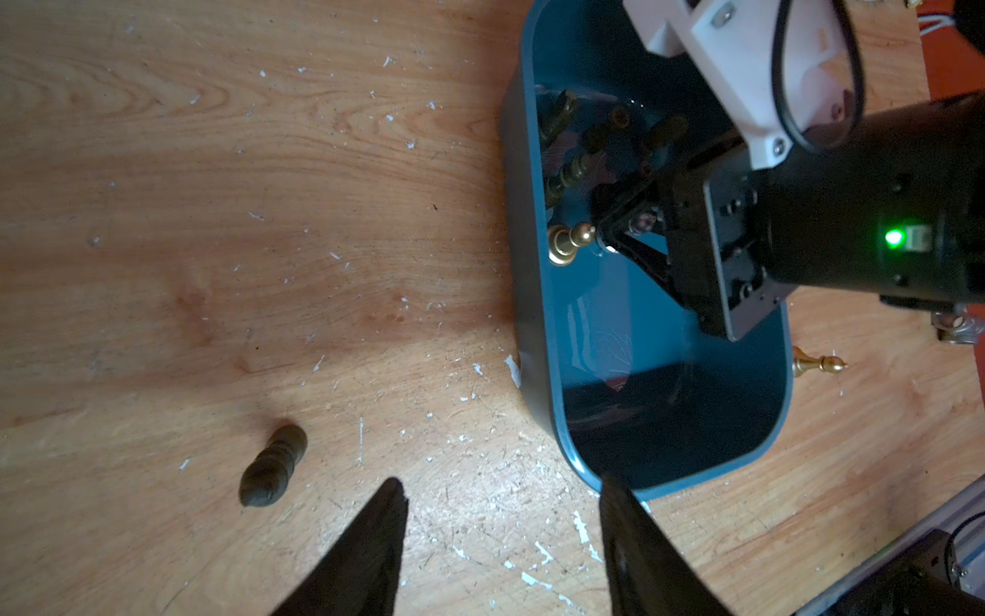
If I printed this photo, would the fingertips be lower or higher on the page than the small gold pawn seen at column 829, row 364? In the photo, the fingertips appear lower than the small gold pawn seen at column 829, row 364.
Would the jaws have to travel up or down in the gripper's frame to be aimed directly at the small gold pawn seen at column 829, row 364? Shift down.
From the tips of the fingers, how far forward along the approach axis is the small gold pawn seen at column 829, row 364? Estimated 0.160 m.
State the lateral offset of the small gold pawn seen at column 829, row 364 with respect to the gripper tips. I'd say 0.264 m to the right.
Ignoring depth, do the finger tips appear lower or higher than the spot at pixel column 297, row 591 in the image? In the image, the finger tips appear higher than the spot at pixel column 297, row 591.
